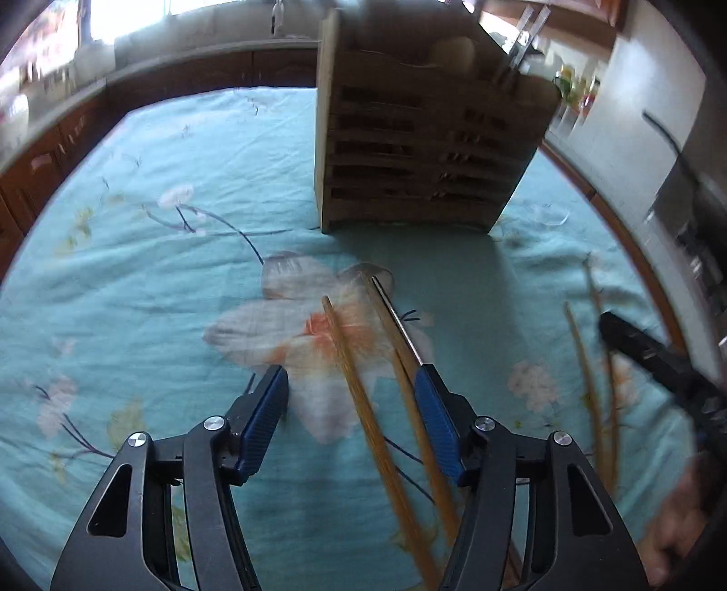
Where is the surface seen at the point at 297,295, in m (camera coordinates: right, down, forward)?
(-0.028, -0.002, 0.149)

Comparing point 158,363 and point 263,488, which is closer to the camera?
point 263,488

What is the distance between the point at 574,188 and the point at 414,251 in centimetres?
42.2

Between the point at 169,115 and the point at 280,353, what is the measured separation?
0.421 meters

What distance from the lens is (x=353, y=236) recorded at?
0.590 ft

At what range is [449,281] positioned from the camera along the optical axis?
17.0 cm

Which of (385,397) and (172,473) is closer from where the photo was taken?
(172,473)

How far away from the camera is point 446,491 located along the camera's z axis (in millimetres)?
100

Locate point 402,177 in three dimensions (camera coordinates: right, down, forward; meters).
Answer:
(0.032, -0.073, 0.155)

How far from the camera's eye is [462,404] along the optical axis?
0.272 ft

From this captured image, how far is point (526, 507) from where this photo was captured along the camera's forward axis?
9.4 centimetres

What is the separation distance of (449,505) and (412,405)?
0.054 m

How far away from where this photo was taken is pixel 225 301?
14.1 centimetres

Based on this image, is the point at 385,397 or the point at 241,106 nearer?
the point at 385,397

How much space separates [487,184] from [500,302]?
0.082 m

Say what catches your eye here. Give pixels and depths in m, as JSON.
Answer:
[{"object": "holder", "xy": [423, 137], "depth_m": 0.132}, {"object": "thin metal utensil", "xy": [399, 323], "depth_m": 0.146}]

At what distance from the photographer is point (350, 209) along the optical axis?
0.171m

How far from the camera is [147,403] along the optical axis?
0.335ft
